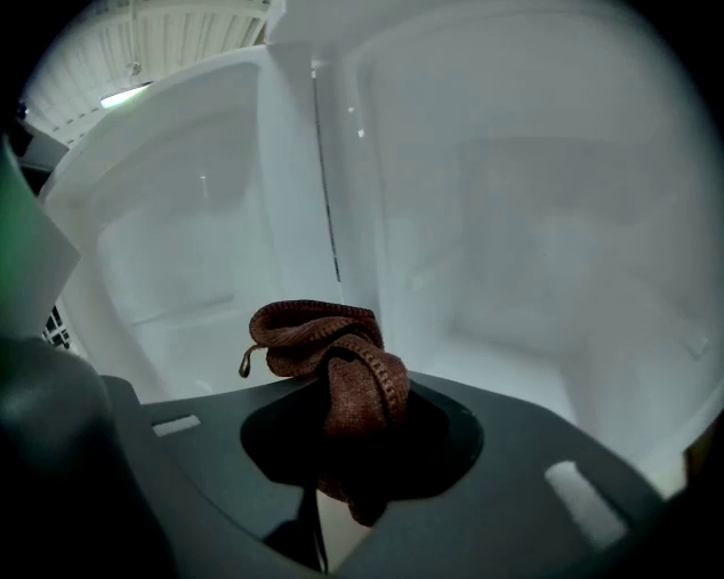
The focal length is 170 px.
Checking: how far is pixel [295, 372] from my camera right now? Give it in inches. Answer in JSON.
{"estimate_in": 4}
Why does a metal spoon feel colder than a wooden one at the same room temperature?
Metal conducts heat away from your hand faster than wood does.
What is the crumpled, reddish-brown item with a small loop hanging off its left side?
It is a bunched-up piece of cloth.
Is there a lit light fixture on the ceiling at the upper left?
Yes, a bright one
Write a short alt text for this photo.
Gripper holding brown fabric near white bins
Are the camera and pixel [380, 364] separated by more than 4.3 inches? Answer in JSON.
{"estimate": false}
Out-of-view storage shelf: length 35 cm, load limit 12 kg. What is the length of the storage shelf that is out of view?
35 cm
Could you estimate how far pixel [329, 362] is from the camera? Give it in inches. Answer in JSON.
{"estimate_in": 4}
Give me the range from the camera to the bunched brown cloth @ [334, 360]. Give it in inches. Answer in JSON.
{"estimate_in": 3}
